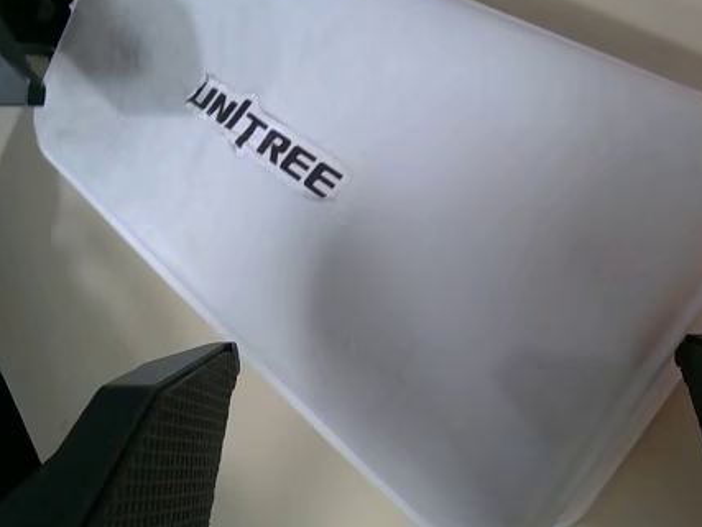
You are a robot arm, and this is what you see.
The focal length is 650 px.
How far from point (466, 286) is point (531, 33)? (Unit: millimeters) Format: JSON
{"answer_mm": 45}
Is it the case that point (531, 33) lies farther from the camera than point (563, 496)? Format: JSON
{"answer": true}
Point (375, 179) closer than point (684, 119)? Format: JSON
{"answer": false}
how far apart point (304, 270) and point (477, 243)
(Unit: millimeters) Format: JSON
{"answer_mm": 36}
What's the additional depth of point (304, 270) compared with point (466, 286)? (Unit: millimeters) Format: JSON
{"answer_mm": 22}
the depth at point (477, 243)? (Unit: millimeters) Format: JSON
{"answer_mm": 102}
